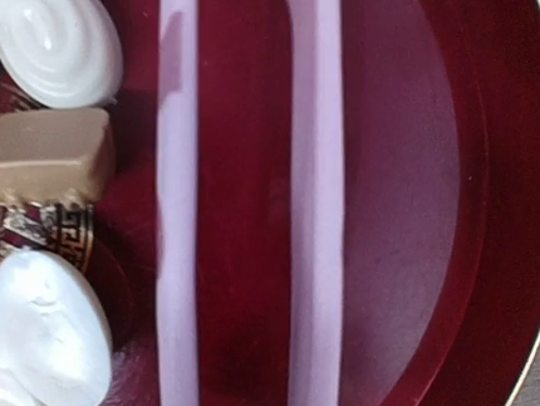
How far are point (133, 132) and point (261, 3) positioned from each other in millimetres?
44

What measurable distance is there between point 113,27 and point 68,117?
0.97 inches

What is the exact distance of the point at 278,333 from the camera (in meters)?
0.108

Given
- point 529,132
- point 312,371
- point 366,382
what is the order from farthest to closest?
1. point 366,382
2. point 529,132
3. point 312,371

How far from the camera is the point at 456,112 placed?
0.107 metres

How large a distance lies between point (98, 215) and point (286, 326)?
0.055 metres

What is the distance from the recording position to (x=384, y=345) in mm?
114

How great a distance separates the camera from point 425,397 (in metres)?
0.117

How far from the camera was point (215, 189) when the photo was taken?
0.329 ft

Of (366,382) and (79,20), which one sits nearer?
(79,20)

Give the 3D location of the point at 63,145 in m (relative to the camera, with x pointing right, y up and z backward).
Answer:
(-0.040, 0.011, -0.075)

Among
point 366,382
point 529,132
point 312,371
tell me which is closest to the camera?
point 312,371

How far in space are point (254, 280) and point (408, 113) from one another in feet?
0.191

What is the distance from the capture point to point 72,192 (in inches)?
2.98

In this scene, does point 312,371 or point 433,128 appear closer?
point 312,371

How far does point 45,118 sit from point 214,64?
40 mm

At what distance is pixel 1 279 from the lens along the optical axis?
0.079 metres

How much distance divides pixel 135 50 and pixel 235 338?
0.249ft

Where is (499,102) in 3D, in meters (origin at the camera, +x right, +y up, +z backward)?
(0.062, 0.026, -0.101)

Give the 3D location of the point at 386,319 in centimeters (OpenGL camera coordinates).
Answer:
(3.3, -3.2, -11.3)

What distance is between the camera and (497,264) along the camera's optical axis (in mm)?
107

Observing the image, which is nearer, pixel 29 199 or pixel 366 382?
pixel 29 199

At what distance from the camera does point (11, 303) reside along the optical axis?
0.079 meters
